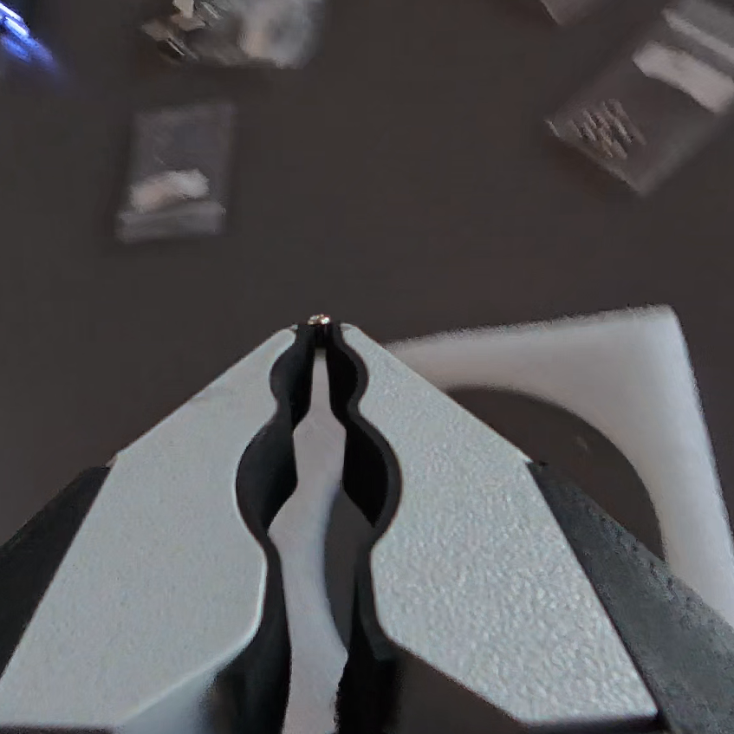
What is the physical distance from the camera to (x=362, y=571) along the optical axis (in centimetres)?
7.9

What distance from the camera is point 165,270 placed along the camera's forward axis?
25.5cm

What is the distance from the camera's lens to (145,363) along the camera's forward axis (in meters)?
0.240

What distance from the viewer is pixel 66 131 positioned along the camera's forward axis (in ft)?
0.976

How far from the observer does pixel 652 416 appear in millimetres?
183

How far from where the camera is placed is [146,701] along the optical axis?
6.4 centimetres

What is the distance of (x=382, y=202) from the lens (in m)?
0.243

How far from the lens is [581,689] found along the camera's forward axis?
67 mm

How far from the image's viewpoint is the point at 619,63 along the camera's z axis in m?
0.241
